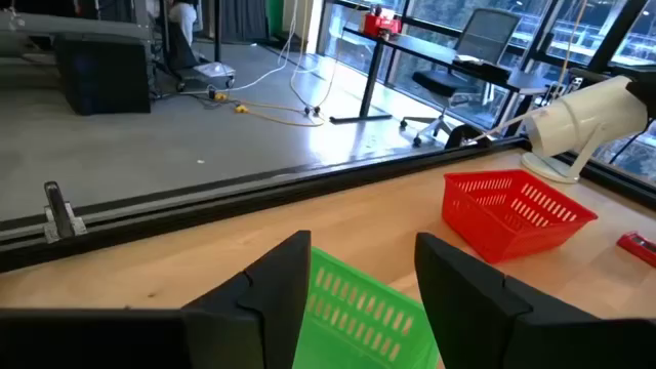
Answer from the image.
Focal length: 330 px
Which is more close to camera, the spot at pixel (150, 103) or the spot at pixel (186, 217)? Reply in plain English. Of the two, the spot at pixel (150, 103) and the spot at pixel (186, 217), the one nearest the camera is the spot at pixel (186, 217).
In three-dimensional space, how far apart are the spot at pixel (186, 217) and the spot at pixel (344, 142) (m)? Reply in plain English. The spot at pixel (186, 217) and the spot at pixel (344, 142) are 2.42 m apart.
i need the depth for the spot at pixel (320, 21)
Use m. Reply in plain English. The z-distance from the camera to the spot at pixel (320, 21) is 4.96 m.
